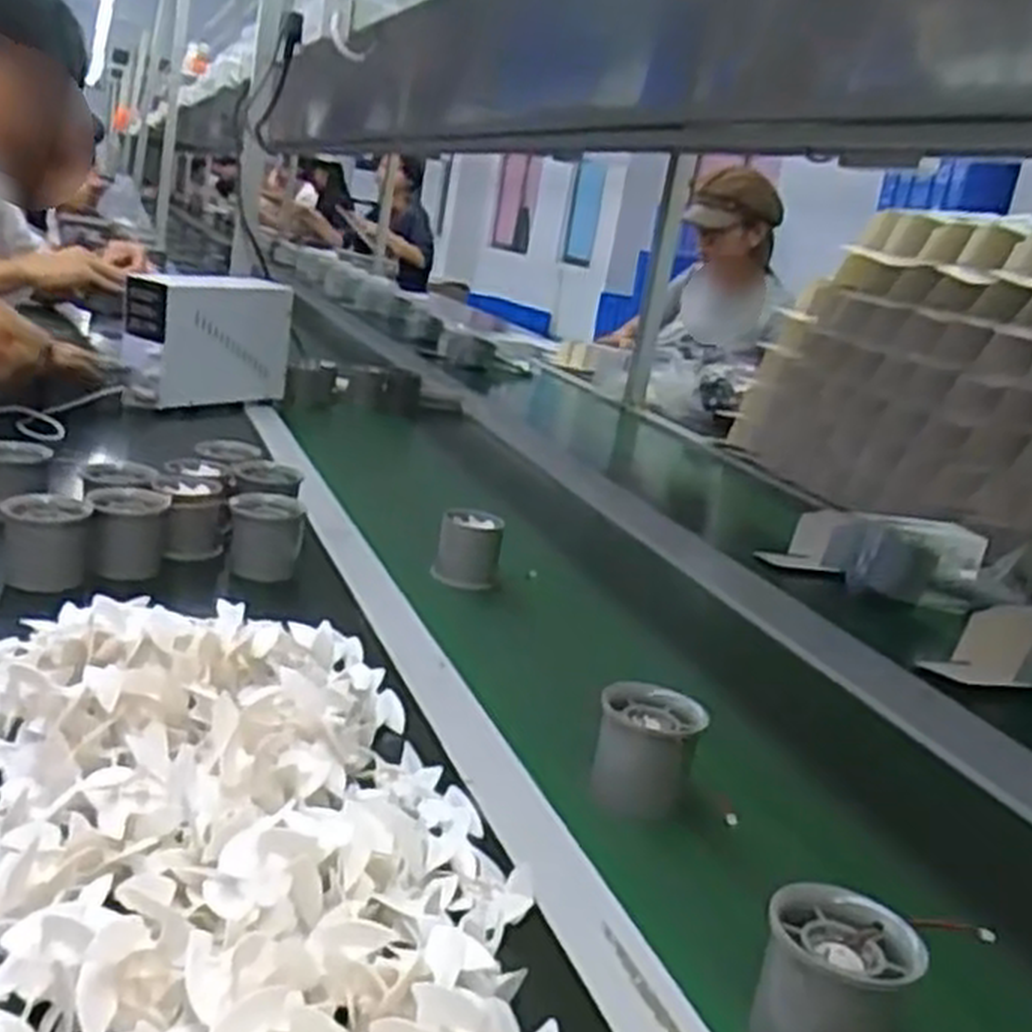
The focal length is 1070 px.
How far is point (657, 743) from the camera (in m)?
0.562
